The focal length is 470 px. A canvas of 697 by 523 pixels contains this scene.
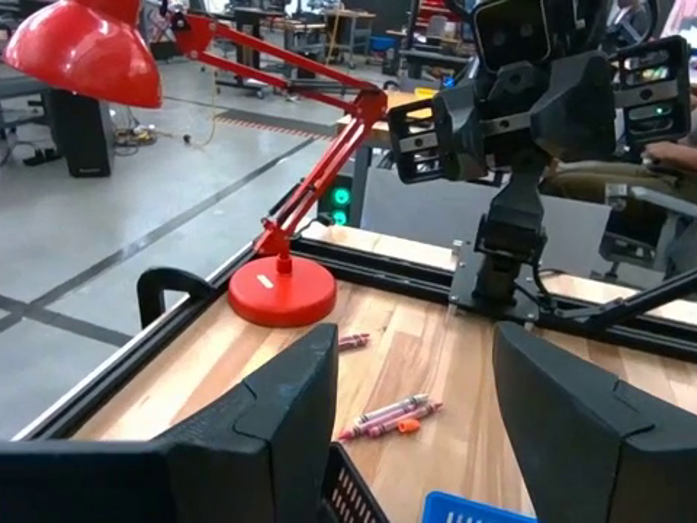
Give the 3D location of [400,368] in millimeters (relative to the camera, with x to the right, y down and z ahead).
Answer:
(63, 128, 560)

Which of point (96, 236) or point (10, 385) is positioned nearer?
point (10, 385)

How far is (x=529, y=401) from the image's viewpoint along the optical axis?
8.4 centimetres

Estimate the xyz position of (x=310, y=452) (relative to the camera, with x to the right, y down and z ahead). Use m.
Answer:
(-0.006, 0.032, 0.079)

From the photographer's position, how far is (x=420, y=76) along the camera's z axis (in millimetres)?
2806

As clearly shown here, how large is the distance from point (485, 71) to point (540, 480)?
30.1cm

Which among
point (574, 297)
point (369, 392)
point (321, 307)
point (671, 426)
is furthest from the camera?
point (574, 297)

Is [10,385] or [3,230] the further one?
[3,230]

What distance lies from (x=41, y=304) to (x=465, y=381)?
7.029 feet

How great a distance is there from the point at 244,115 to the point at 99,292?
3701 millimetres

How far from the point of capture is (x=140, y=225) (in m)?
2.859

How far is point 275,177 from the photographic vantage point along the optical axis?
12.342 feet

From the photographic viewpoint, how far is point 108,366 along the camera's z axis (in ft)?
1.668

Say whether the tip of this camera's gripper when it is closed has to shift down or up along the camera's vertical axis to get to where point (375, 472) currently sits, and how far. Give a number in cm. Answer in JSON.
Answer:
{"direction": "down", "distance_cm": 17.5}

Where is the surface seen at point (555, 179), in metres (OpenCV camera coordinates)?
(0.792, -0.313, 1.748)

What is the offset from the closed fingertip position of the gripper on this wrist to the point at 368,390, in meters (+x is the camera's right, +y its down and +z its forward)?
(0.006, 0.124, 0.416)

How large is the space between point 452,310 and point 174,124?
4892 mm

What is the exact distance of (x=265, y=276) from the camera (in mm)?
667

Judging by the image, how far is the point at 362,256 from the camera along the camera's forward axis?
2.492ft

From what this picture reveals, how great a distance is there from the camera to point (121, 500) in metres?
0.037

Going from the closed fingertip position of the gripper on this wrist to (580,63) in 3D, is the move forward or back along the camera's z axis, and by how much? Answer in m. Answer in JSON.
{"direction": "forward", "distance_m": 0.153}

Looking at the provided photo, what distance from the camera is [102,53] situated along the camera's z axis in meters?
0.405

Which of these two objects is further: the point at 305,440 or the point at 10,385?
the point at 10,385

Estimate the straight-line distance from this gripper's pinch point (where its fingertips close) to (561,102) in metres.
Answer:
0.201

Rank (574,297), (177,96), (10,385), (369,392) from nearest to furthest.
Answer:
1. (369,392)
2. (574,297)
3. (10,385)
4. (177,96)

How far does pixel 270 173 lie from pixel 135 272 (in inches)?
67.25

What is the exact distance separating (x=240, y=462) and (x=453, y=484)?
430 mm
